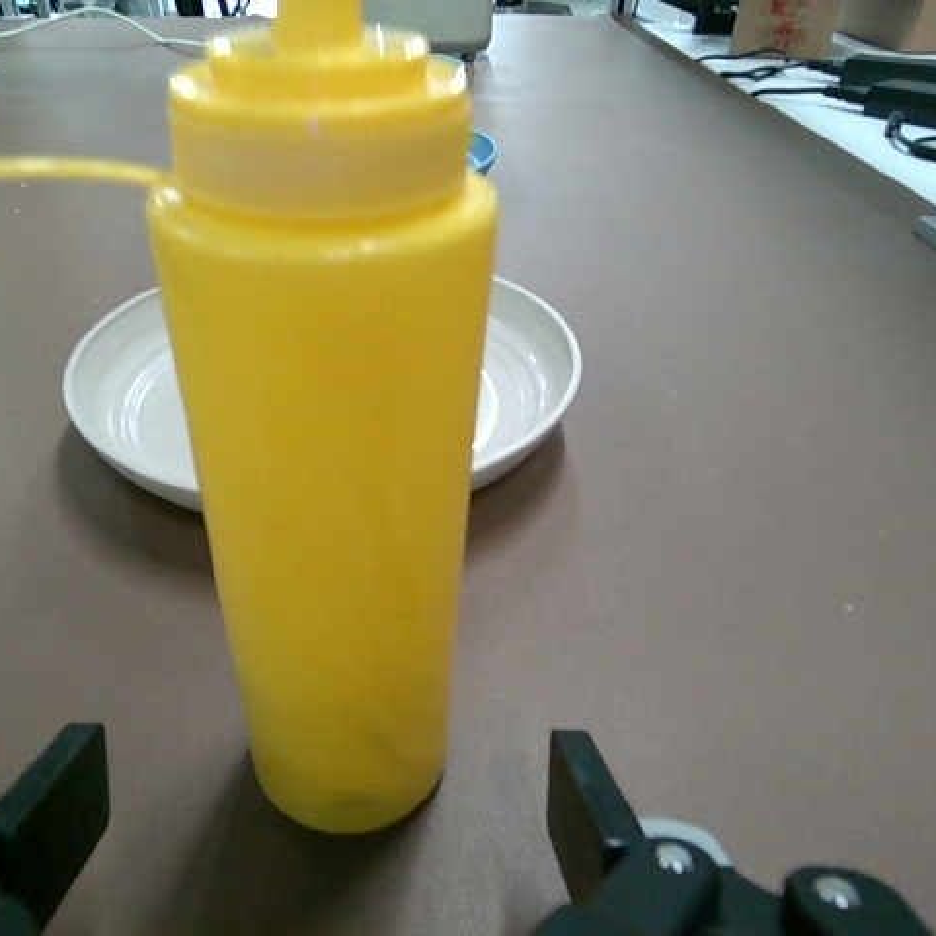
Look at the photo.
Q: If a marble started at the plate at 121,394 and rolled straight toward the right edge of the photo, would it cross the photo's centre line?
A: yes
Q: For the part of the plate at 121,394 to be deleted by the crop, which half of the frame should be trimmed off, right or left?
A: left
